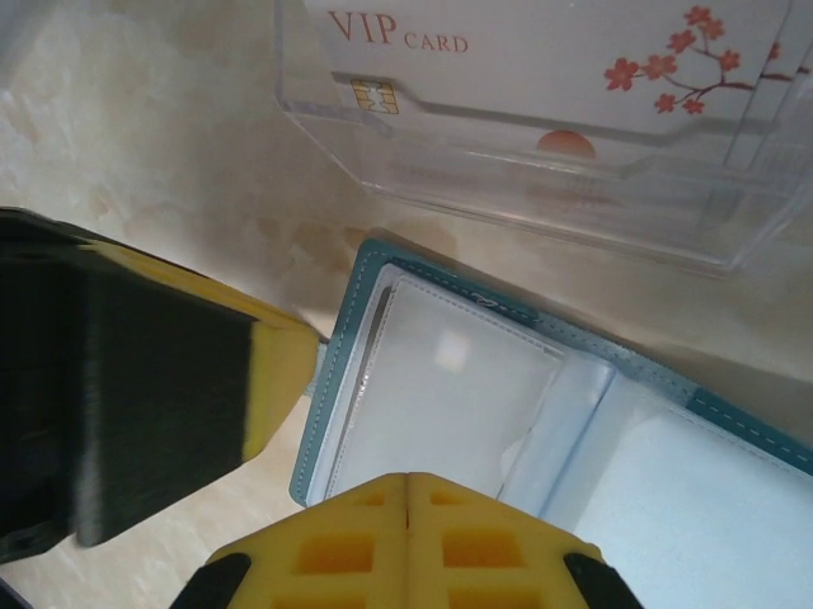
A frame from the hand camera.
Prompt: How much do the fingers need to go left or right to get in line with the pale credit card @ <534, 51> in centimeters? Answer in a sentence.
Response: To line the gripper up with the pale credit card @ <534, 51>, it needs to move 2.2 centimetres right.

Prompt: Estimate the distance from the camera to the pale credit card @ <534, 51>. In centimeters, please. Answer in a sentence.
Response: The depth of the pale credit card @ <534, 51> is 8.9 centimetres.

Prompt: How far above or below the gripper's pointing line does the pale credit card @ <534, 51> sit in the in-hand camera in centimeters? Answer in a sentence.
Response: The up/down move of the end effector in its own frame that lines it up with the pale credit card @ <534, 51> is 7.6 centimetres up.

